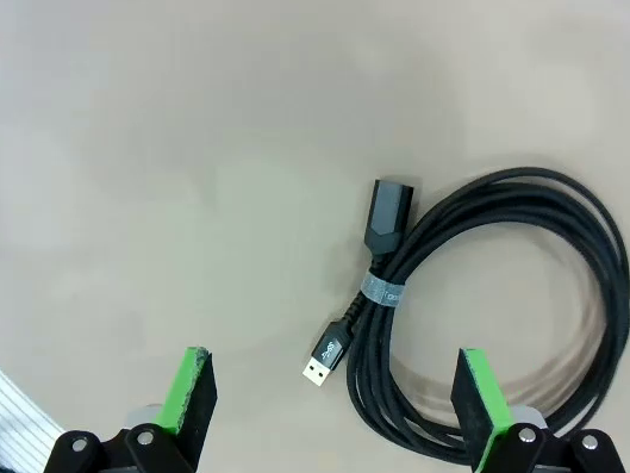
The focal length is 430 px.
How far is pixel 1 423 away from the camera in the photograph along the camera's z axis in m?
0.504

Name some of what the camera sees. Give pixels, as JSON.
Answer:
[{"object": "black coiled cable", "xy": [497, 312]}]

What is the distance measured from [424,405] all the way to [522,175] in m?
0.131

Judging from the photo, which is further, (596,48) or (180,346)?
(180,346)

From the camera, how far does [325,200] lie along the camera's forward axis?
0.671 feet

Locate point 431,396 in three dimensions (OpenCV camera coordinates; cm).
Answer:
(6.3, 8.6, 21.6)

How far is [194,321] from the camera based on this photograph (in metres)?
0.230

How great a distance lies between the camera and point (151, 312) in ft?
0.766

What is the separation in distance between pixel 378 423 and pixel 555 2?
232 millimetres

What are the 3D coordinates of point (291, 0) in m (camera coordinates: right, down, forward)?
(-0.012, -0.115, 0.188)

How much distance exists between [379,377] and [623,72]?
0.650ft

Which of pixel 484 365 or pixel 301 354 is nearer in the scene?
pixel 484 365

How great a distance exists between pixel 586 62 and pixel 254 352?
230 mm

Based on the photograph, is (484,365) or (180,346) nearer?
(484,365)

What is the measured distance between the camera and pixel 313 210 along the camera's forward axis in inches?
8.12

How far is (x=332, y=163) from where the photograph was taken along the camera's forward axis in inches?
7.90

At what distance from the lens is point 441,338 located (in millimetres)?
209

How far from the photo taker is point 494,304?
20.1 centimetres
